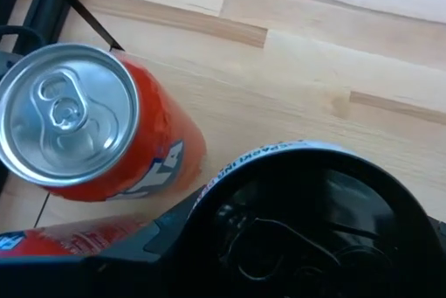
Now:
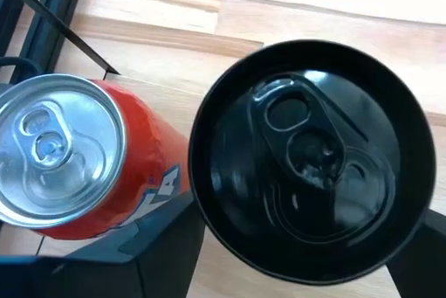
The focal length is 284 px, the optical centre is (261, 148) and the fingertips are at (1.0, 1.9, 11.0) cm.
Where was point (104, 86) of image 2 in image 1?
[120, 59]
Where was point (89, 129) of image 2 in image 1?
[104, 98]
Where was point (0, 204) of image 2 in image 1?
[17, 161]
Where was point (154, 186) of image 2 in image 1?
[161, 156]
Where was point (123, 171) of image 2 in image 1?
[134, 140]
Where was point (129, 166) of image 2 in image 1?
[140, 135]
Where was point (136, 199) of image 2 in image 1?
[144, 167]
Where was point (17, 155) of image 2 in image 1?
[35, 117]
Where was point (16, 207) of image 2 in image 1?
[31, 165]
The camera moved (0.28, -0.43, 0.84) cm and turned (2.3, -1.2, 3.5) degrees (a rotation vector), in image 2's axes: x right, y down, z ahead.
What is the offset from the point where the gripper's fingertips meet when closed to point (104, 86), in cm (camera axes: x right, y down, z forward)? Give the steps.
In image 1: (120, 59)
Lens distortion: small
Corrected for the turn = (120, 59) rotated by (-2.3, 1.2, -3.5) degrees = (124, 81)
Shift in x = 124 - 104 = 20 px
Pixels from centre = 124 - 261 = -137 px
Depth = (focal length * move right - pixels from centre * move ahead) / shift = (284 * 0.28 - (-137) * 0.84) / 20 = (79.52 - (-115.08)) / 20 = 194.6 / 20 = 9.7 cm
Right of the camera = (x - centre x) * depth / focal length = (104 - 261) * 9.7 / 284 = -5.4 cm
Down from the camera = (y - centre y) * depth / focal length = (86 - 148) * 9.7 / 284 = -2.1 cm
Offset = (right, down, depth) - fingertips = (-5.4, -2.1, 9.7) - (1.0, 1.9, 11.0) = (-6.4, -4.0, -1.3) cm
Between the fingers? no
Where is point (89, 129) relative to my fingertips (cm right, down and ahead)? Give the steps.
In image 1: (104, 98)
Lens distortion: small
Corrected for the turn = (104, 98) rotated by (-2.3, 1.2, -3.5) degrees = (110, 119)
Shift in x = 110 - 89 = 21 px
Pixels from centre = 110 - 261 = -151 px
Depth = (focal length * move right - pixels from centre * move ahead) / shift = (284 * 0.28 - (-151) * 0.84) / 21 = (79.52 - (-126.84)) / 21 = 206.36 / 21 = 9.8 cm
Right of the camera = (x - centre x) * depth / focal length = (89 - 261) * 9.8 / 284 = -5.9 cm
Down from the camera = (y - centre y) * depth / focal length = (129 - 148) * 9.8 / 284 = -0.7 cm
Offset = (right, down, depth) - fingertips = (-5.9, -0.7, 9.8) - (1.0, 1.9, 11.0) = (-6.9, -2.6, -1.2) cm
Between the fingers? no
